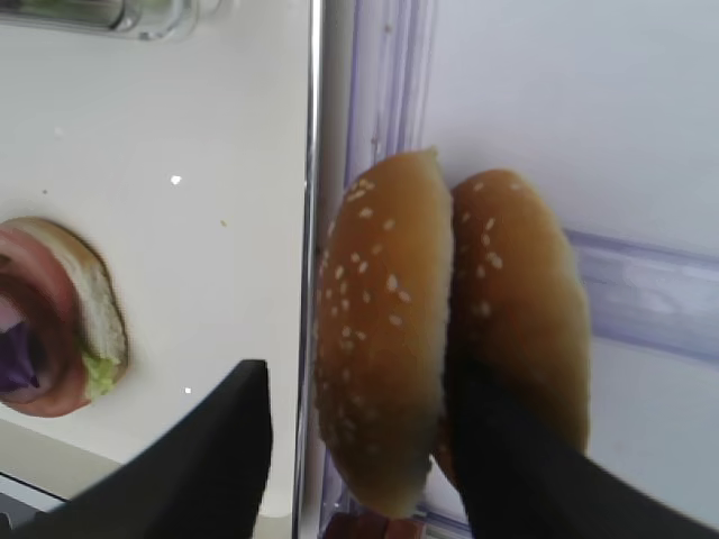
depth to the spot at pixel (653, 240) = 167mm
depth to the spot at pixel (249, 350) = 235mm
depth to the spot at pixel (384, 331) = 104mm
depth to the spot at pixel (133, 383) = 266mm
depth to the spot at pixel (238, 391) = 101mm
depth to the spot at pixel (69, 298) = 230mm
